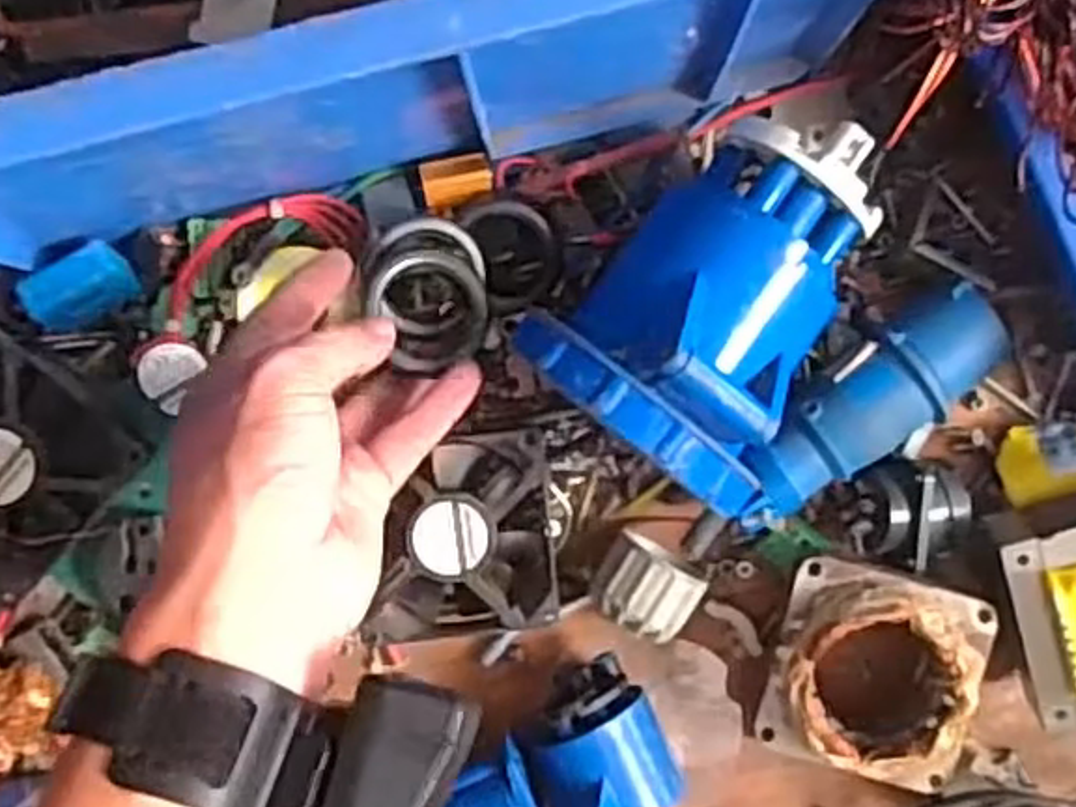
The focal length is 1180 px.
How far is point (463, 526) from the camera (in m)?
0.46
